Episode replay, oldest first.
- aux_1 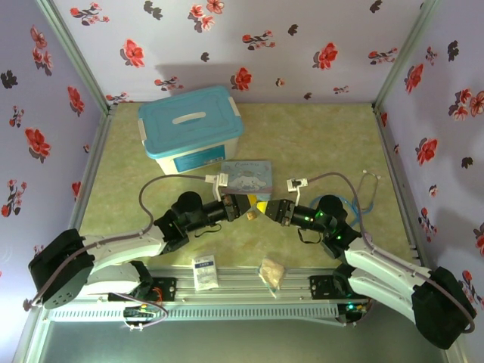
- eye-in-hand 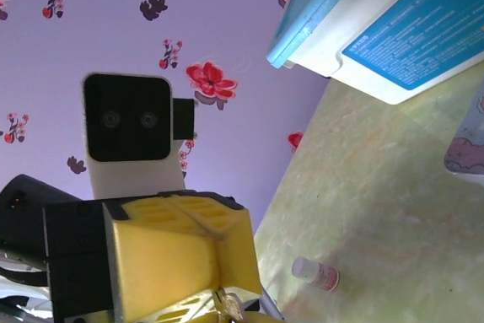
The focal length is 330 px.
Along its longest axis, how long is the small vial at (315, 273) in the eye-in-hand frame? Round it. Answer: About 6 centimetres
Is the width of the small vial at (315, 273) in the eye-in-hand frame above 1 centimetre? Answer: Yes
